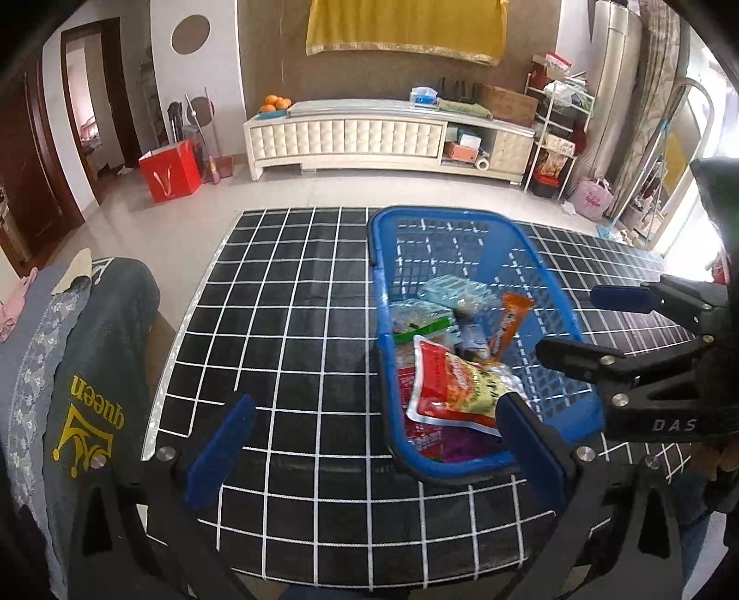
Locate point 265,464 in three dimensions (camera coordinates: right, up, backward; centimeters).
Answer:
(-10.9, -15.6, -23.9)

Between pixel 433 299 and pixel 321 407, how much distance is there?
6.49 inches

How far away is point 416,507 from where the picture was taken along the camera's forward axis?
21.9 cm

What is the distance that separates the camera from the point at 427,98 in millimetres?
1224

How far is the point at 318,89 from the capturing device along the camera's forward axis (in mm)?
1366

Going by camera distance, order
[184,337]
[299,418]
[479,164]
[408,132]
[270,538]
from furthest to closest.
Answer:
[479,164]
[408,132]
[184,337]
[299,418]
[270,538]

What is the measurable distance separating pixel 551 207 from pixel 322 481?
190.3cm

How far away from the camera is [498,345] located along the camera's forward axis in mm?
276

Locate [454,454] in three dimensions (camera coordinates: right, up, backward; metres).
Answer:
(0.068, -0.123, -0.211)

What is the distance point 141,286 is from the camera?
0.472m

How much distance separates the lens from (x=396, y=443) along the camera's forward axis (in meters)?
0.146

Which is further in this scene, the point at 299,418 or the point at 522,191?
the point at 522,191

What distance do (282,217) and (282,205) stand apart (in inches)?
36.62

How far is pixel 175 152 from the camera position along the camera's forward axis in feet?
3.838

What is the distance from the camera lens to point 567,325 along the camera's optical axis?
0.209 m

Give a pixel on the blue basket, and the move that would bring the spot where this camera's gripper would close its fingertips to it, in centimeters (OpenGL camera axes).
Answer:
(383, 286), offset (0.7, 5.2, -8.7)

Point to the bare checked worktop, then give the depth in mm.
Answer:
[286, 295], 376 mm

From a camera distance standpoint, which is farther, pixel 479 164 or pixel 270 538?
pixel 479 164

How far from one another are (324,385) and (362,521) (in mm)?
152
